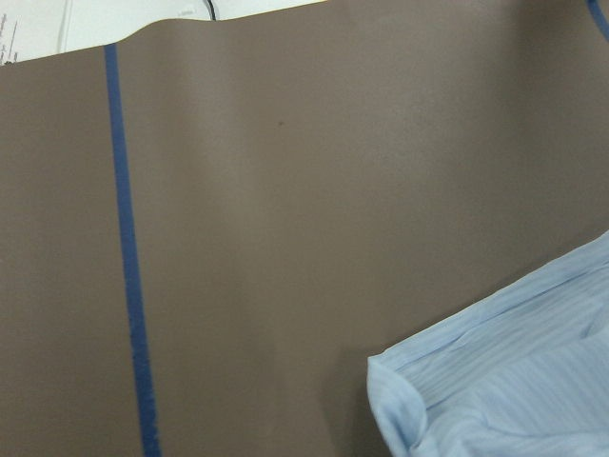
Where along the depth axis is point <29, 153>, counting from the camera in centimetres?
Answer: I'd estimate 32.7 cm.
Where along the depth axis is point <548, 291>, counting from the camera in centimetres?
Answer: About 27.3 cm.
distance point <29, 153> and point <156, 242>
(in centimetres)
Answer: Roughly 12.8 cm.
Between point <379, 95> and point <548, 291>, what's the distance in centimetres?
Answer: Close to 18.2 cm.
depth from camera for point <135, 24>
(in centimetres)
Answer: Approximately 52.4 cm.
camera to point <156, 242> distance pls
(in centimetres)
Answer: It's 29.5 cm away.
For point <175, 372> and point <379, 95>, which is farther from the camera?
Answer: Point <379, 95> is farther.
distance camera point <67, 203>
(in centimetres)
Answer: Around 30.9 cm.
